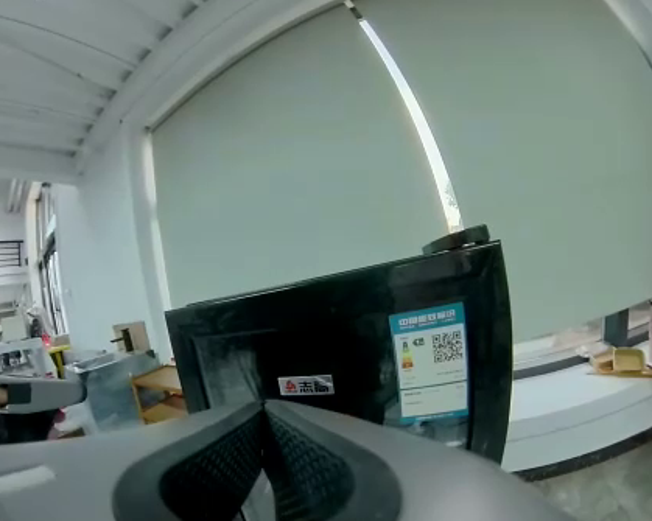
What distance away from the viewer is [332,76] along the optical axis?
1050mm

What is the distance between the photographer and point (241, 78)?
118.8cm

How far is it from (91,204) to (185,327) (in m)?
2.316

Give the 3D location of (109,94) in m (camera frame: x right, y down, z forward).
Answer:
(-1.532, -1.371, 1.142)

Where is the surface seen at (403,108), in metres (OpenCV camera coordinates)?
(0.361, -0.661, 0.969)

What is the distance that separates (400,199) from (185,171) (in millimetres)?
1274

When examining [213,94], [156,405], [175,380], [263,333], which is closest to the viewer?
[263,333]

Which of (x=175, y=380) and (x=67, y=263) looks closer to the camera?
(x=175, y=380)

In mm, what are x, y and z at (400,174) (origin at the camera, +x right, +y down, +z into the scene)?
(318, -357, 990)

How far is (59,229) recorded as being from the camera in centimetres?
177.5

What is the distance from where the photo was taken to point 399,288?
7.85 inches

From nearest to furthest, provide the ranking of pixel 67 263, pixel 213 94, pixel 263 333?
pixel 263 333 < pixel 213 94 < pixel 67 263

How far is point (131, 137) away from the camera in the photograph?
1.283 metres

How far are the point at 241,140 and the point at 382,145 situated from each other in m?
0.736

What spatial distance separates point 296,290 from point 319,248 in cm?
88.2

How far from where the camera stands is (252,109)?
46.12 inches

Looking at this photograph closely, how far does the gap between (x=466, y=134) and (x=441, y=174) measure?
7.98 inches

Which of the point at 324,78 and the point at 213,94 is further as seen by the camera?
the point at 213,94

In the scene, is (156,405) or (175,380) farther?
(156,405)

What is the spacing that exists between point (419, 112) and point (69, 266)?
3.361 metres

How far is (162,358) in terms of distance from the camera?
1158 mm

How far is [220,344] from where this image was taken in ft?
0.766

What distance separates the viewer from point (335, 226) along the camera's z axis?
3.518 ft
